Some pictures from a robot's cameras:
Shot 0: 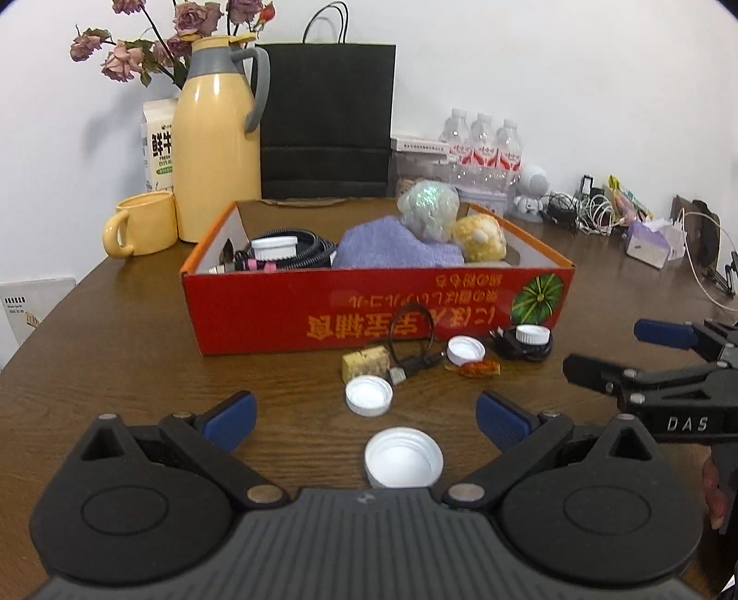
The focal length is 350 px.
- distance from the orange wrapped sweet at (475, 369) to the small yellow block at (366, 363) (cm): 8
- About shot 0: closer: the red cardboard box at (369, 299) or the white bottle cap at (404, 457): white bottle cap
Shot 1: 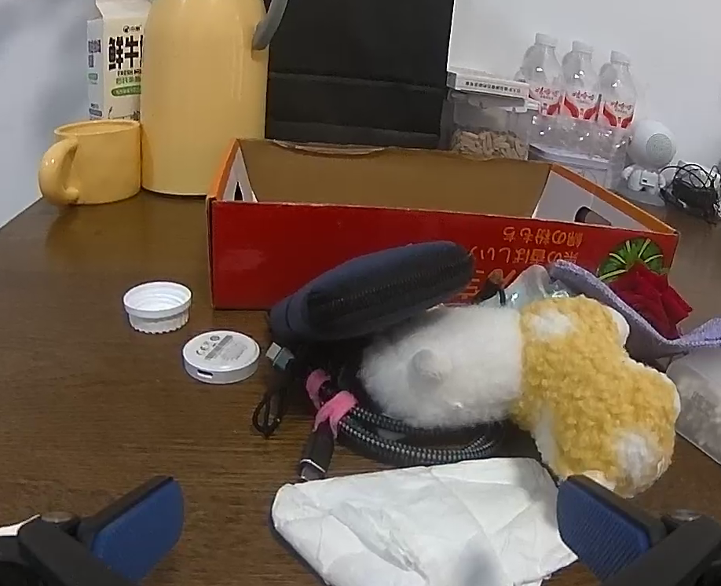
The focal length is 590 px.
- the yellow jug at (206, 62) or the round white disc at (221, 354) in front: round white disc
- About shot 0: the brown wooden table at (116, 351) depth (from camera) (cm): 24
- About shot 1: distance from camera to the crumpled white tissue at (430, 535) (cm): 19
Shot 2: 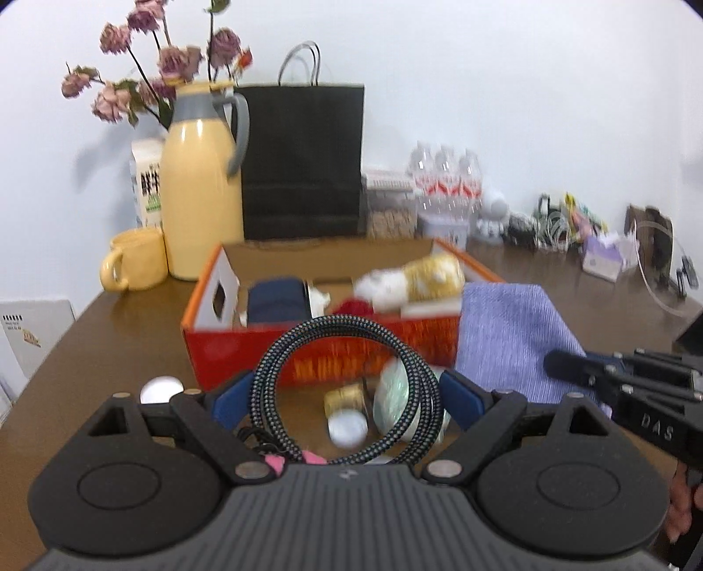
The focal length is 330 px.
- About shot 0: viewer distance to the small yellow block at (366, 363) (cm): 23
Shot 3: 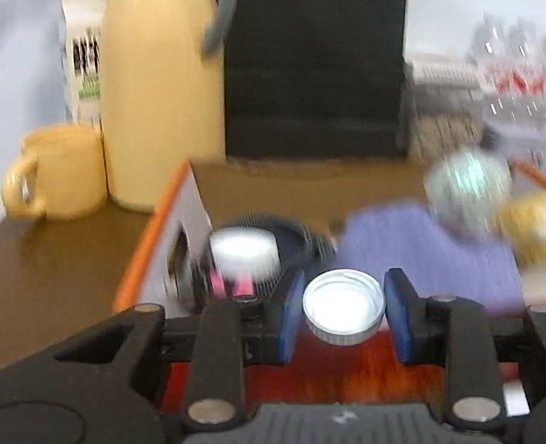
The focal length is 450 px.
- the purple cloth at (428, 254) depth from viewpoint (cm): 28
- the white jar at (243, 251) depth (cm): 28
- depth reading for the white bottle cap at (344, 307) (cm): 14
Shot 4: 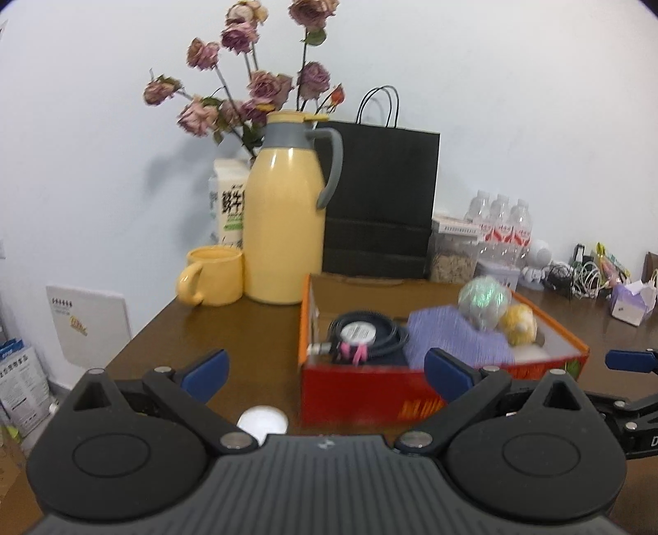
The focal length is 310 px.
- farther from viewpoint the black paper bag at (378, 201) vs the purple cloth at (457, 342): black paper bag
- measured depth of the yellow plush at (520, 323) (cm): 31
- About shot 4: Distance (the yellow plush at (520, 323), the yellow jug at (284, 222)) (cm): 36
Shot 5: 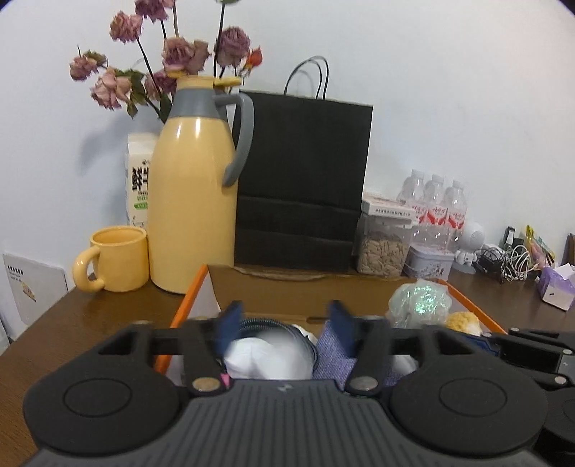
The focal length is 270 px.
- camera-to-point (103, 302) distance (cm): 31
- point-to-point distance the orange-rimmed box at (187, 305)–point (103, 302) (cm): 19
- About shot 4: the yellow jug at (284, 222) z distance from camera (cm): 46
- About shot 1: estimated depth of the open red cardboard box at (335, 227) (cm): 35
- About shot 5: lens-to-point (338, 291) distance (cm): 33
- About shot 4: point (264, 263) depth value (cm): 48
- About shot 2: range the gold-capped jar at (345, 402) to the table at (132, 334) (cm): 28
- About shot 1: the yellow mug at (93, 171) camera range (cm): 55
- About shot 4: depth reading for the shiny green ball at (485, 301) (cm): 32
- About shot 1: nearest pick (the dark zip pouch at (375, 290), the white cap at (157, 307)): dark zip pouch
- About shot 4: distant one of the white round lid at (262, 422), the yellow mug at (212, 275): yellow mug
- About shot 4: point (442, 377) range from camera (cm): 12
